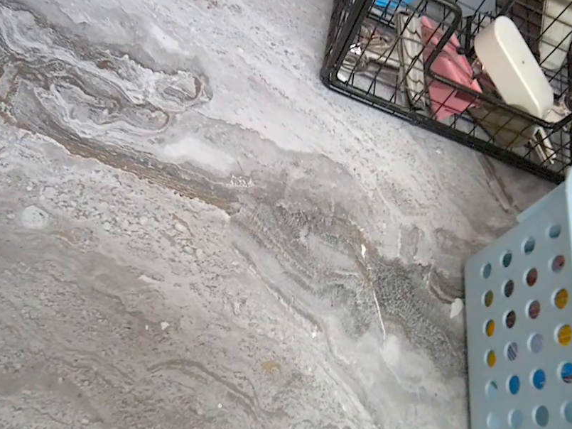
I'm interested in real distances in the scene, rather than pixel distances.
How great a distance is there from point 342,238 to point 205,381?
0.101 m

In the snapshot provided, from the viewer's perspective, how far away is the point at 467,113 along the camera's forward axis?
30.1cm

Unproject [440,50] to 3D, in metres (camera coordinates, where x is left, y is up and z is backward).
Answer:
(-0.079, 0.075, -0.256)

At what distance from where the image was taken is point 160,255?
0.223 m

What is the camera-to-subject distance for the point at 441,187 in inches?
11.43

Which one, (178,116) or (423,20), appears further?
(423,20)

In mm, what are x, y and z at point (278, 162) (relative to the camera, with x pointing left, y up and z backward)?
(4, 24, -262)

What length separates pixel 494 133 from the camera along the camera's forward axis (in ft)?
1.006

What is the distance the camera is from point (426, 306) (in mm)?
253

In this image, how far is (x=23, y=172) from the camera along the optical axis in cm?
22.0

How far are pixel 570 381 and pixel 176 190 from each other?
18.8 centimetres

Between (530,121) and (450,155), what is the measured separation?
46 millimetres

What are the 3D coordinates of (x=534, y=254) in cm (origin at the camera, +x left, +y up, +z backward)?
(-11.2, -1.8, -21.1)

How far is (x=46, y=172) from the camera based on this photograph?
8.78 inches

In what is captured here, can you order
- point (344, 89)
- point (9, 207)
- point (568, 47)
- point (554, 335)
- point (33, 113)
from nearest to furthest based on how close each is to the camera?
point (554, 335)
point (9, 207)
point (33, 113)
point (344, 89)
point (568, 47)

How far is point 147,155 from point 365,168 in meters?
0.118

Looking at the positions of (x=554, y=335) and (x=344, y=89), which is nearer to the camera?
(x=554, y=335)

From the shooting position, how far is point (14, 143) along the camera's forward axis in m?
0.224

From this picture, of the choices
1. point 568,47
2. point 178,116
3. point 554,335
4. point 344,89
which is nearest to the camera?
point 554,335

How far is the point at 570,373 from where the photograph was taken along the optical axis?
17.5cm

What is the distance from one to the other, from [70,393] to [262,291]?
0.092 metres

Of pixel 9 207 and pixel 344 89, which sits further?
pixel 344 89
